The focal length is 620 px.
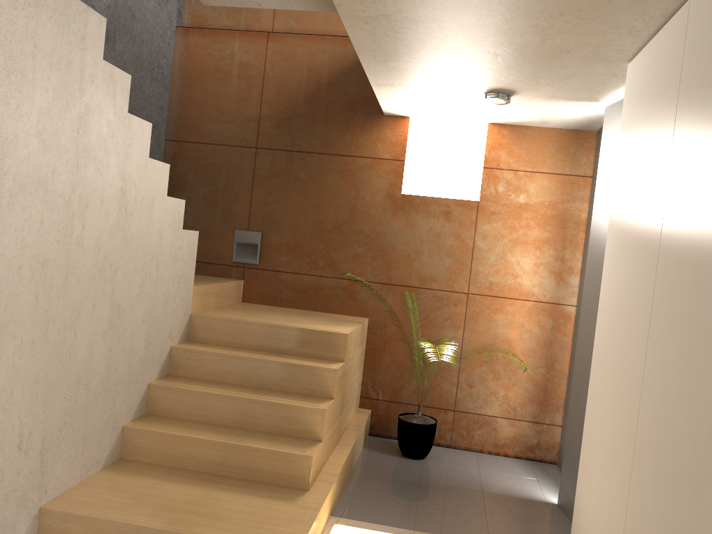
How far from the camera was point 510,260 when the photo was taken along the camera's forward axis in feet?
15.4

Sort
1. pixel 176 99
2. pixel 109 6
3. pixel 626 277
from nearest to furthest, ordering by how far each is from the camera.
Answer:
pixel 626 277, pixel 109 6, pixel 176 99

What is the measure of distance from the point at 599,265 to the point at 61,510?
3.07 metres

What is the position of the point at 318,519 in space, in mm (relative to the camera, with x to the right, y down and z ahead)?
(-179, 1192, 2917)

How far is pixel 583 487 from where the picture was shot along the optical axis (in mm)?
2978

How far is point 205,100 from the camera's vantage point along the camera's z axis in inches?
199

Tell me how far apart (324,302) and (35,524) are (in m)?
2.66

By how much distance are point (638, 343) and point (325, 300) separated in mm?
2863

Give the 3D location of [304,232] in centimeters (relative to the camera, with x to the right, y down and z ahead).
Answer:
(-41, -28, 494)

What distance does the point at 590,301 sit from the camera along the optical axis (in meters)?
3.71

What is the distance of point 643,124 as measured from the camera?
2.66 m

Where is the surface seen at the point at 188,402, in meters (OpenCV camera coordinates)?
(-0.95, 0.78, 3.52)

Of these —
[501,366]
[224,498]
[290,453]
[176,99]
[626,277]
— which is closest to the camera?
[626,277]

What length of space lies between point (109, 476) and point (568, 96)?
3348 mm

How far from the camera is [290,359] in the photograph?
3771mm

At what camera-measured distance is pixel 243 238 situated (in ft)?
16.4

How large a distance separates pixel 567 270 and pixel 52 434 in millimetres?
3573

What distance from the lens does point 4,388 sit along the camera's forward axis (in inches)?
93.2

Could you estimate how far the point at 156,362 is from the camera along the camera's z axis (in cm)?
362

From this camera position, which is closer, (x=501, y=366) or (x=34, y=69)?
(x=34, y=69)

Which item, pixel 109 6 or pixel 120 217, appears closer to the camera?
pixel 120 217

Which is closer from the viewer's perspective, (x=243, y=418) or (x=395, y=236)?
(x=243, y=418)

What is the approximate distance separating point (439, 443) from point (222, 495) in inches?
88.3
